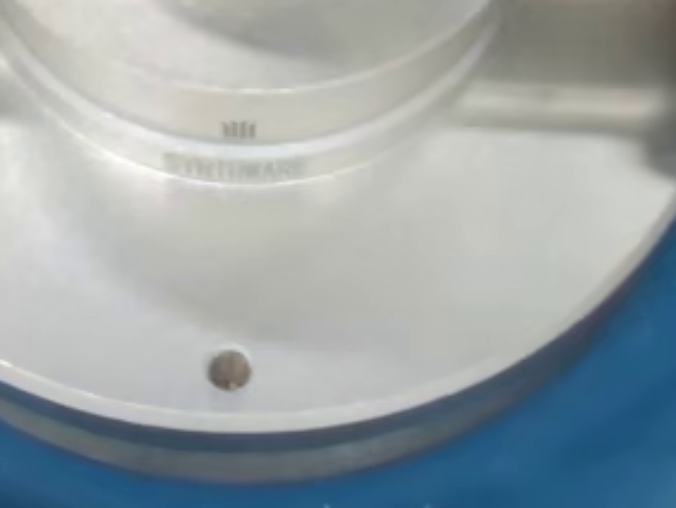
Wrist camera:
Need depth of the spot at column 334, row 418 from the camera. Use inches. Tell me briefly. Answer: Approximately 7.4 inches.
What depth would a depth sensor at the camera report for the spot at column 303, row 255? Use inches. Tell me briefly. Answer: I'd estimate 7.7 inches.
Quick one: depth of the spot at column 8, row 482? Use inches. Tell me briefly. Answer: Around 8.3 inches.
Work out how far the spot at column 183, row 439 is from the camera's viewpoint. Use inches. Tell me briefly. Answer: Roughly 7.5 inches from the viewpoint.
